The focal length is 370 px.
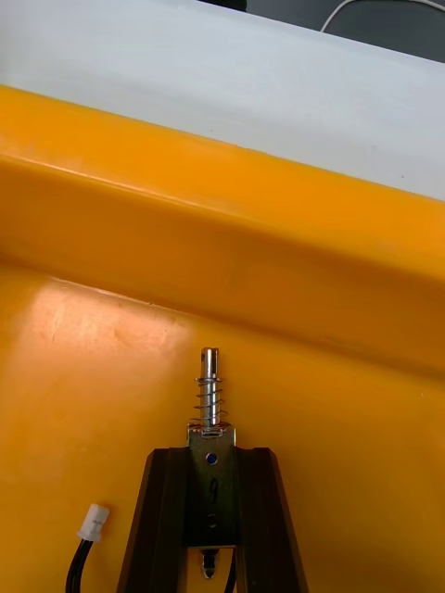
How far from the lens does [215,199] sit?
0.063 m

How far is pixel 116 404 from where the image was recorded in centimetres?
11.4

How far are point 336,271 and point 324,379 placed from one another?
0.061m

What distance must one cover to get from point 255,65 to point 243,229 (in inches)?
5.04

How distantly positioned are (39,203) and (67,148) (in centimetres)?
1.7

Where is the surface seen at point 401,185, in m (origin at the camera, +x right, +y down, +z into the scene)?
(0.075, -0.041, 0.145)

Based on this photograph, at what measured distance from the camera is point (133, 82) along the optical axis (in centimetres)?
15.1

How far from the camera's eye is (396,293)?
72mm

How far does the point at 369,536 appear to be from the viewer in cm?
10.8

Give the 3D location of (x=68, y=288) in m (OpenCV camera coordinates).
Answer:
(-0.050, 0.000, 0.124)

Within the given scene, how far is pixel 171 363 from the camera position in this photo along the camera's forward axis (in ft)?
0.389

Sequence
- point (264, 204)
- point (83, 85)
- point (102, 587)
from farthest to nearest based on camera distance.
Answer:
1. point (83, 85)
2. point (102, 587)
3. point (264, 204)

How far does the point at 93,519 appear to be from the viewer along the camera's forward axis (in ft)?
0.339

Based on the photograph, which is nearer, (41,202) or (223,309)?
(41,202)

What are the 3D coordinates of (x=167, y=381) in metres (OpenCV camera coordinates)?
(-0.015, 0.030, 0.117)

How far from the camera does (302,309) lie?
94 millimetres

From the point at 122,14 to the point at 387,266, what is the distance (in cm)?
16.9

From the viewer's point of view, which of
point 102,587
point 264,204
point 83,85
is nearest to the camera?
point 264,204

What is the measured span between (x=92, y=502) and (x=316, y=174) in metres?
0.108

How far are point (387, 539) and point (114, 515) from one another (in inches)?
3.20

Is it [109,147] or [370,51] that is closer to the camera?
[109,147]

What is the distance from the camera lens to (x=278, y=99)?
0.153m

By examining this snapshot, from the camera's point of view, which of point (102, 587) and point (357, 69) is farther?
point (357, 69)
